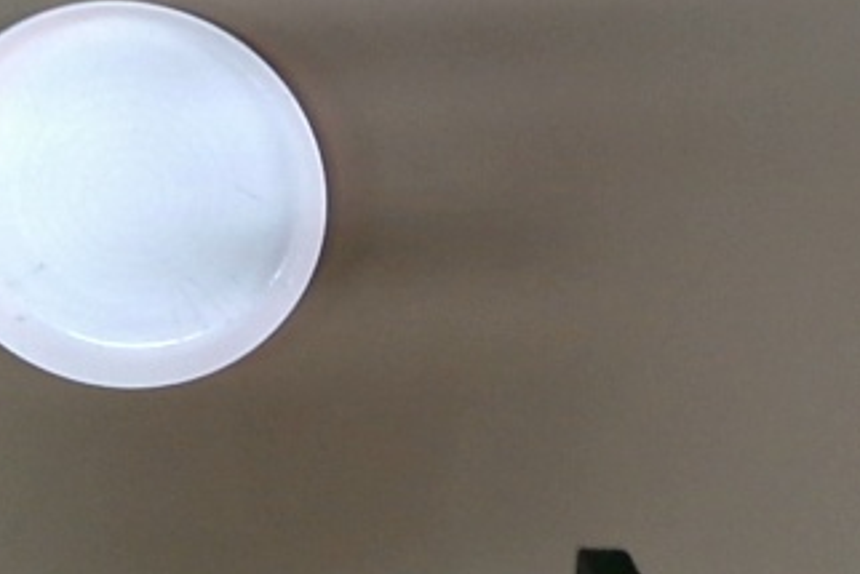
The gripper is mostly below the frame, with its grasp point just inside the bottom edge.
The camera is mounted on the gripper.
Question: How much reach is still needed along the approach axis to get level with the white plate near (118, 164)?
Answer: 32.8cm.

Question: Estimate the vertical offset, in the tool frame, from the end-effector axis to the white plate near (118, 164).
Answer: Up: 3.7cm.

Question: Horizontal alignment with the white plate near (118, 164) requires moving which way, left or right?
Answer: Left.

